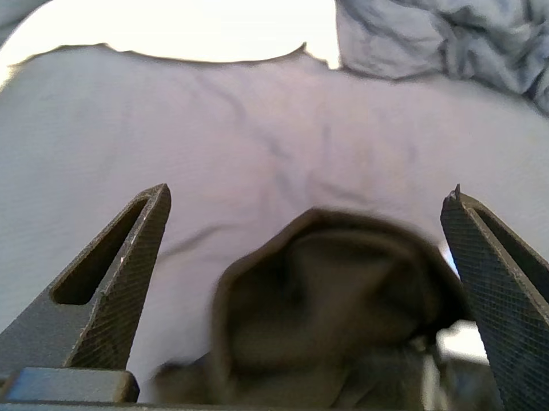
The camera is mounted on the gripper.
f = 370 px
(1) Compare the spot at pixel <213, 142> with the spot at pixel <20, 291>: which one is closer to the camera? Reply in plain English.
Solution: The closer one is the spot at pixel <20, 291>.
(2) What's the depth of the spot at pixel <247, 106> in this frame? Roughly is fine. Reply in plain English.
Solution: Roughly 52 centimeters.
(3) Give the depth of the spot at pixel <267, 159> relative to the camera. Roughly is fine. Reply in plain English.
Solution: Approximately 48 centimeters.
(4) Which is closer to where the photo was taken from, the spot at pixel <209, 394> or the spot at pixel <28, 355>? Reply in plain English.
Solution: The spot at pixel <28, 355> sits closer.
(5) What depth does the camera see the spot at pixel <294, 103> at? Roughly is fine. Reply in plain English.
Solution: I'd say 55 centimeters.
